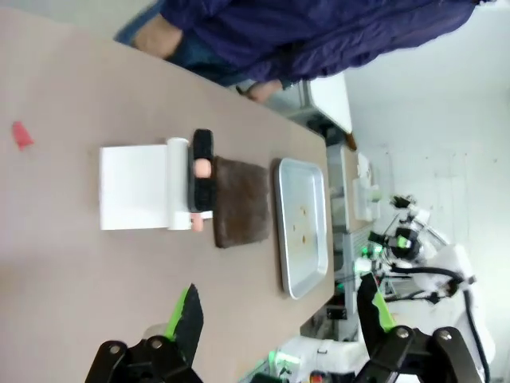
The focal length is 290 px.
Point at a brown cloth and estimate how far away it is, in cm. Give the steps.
Position in the image: (241, 211)
Opposite edges: (241, 162), (241, 244)
Apparent size = 244 - 162 = 82 px
True size: about 16.0 cm
Distance = focal length * true size / apparent size = 290 * 16.0 / 82 = 56.6 cm
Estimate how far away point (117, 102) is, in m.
0.350
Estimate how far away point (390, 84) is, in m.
3.109
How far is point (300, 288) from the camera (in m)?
0.741
